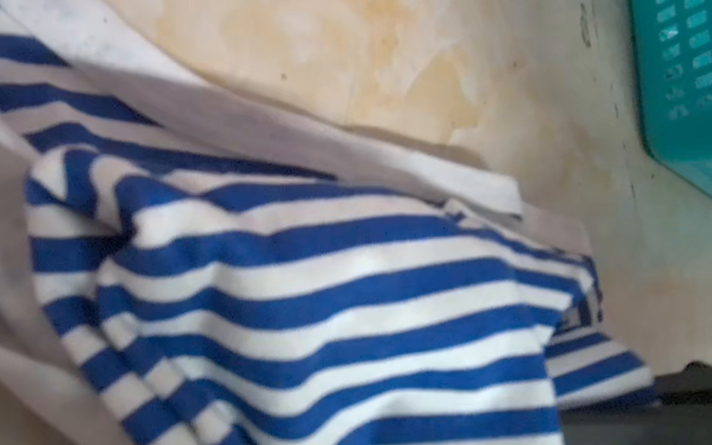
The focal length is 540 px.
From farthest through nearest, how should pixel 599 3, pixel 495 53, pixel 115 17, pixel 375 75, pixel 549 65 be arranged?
pixel 599 3 > pixel 549 65 > pixel 495 53 > pixel 375 75 > pixel 115 17

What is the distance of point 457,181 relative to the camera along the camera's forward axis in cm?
18.1

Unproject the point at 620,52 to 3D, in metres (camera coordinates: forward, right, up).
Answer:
(0.347, 0.140, 0.088)

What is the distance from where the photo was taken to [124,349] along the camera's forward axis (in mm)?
80

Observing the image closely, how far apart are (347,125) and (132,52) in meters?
0.069

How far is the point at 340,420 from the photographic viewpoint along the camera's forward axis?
0.096 meters

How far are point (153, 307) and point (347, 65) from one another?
10.2cm

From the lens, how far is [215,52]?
4.92 inches

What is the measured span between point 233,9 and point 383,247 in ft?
0.221

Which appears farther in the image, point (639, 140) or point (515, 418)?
point (639, 140)

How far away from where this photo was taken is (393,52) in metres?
0.182

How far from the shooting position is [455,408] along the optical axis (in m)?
0.111

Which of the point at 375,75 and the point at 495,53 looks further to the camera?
the point at 495,53

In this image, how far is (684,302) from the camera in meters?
0.376

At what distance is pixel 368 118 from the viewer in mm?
167

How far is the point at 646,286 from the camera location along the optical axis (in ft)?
1.080

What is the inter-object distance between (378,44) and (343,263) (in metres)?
0.094

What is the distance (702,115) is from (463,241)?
0.253 meters

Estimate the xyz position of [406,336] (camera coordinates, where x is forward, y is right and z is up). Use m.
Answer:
(0.109, 0.008, -0.020)

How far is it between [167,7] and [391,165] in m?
0.073

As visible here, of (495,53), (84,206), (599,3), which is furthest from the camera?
(599,3)

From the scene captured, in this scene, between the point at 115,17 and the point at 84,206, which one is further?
the point at 115,17

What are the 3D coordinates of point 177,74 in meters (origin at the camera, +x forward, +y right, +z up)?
(0.112, -0.039, 0.030)
